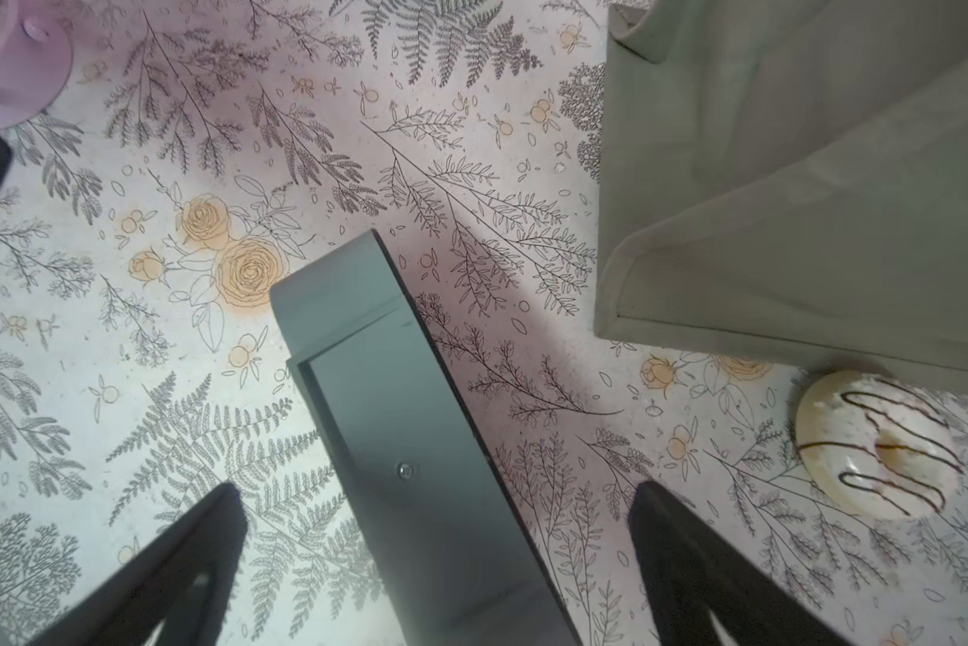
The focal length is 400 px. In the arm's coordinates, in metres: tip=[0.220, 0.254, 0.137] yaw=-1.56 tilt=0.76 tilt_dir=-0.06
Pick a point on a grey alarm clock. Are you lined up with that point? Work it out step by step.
Grey alarm clock: at (397, 426)
Going straight down, the gripper lands at: (433, 491)
Gap right in the picture ≈ -0.012 m
Gap up in the picture ≈ 0.017 m
Picture right, in the arm's axes = (cos(yaw), sin(yaw)) = (cos(-1.56), sin(-1.56)) = (0.011, -1.000)
Picture up, in the arm's axes = (-sin(yaw), cos(yaw)) = (1.000, 0.011)
Move = gap right × picture right + gap up × picture up = -0.012 × (0.011, -1.000) + 0.017 × (1.000, 0.011) = (0.017, 0.012) m
New position = tip + move = (0.220, 0.254) + (0.017, 0.012) = (0.237, 0.266) m
Distance to move = √(0.017² + 0.012²) = 0.021 m
Lined up (within 0.02 m)? 0.021 ≥ 0.02, so no
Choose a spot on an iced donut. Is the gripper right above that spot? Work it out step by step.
Iced donut: at (879, 444)
Going straight down, the gripper lands at: (433, 491)
Gap right in the picture ≈ 0.247 m
Gap up in the picture ≈ 0.007 m
Picture right, in the arm's axes = (cos(yaw), sin(yaw)) = (cos(-1.56), sin(-1.56)) = (0.011, -1.000)
Picture up, in the arm's axes = (-sin(yaw), cos(yaw)) = (1.000, 0.011)
Move = gap right × picture right + gap up × picture up = 0.247 × (0.011, -1.000) + 0.007 × (1.000, 0.011) = (0.010, -0.247) m
New position = tip + move = (0.220, 0.254) + (0.010, -0.247) = (0.230, 0.007) m
Distance to move = √(0.010² + (-0.247)²) = 0.247 m
Lined up (within 0.02 m)? 0.247 ≥ 0.02, so no
